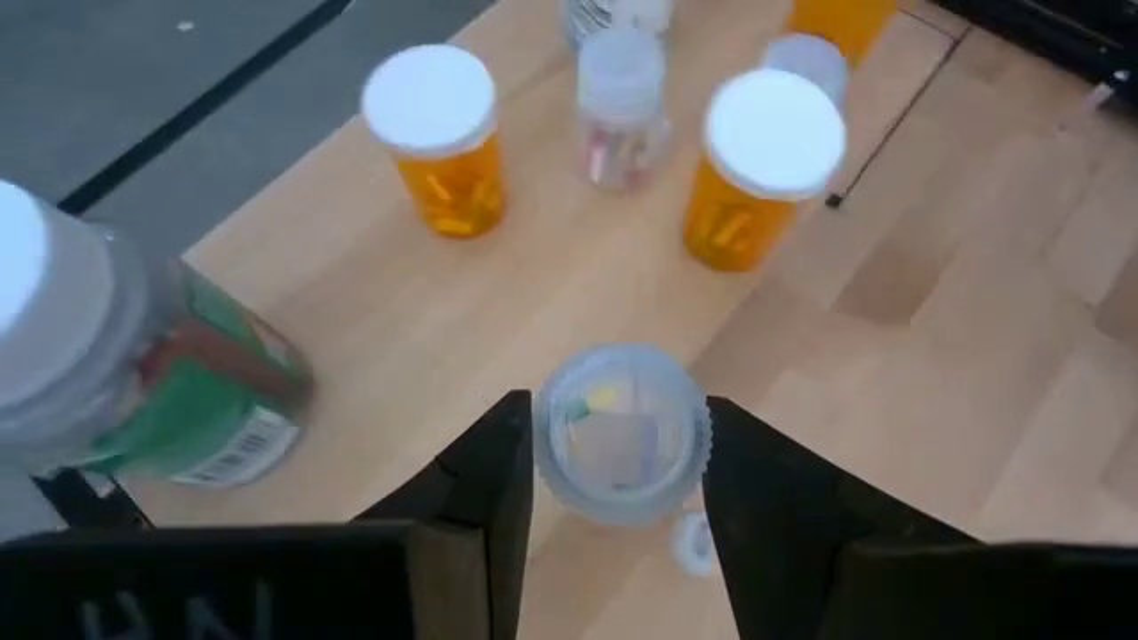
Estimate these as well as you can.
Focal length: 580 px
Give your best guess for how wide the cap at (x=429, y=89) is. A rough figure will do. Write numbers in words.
four centimetres
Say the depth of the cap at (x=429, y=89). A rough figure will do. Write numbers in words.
twenty centimetres
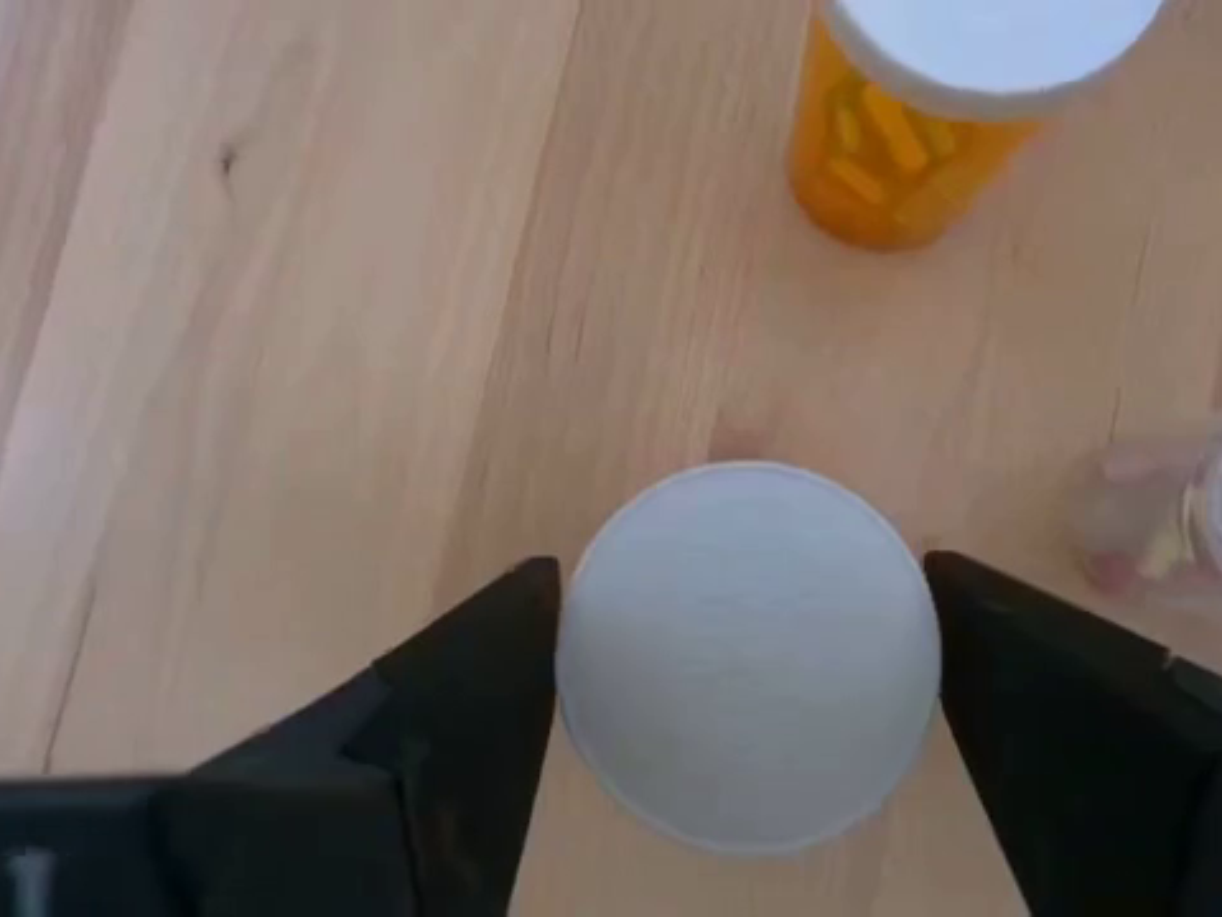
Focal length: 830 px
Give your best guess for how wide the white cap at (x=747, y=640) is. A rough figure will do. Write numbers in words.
four centimetres
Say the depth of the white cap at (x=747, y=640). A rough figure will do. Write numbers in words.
nine centimetres
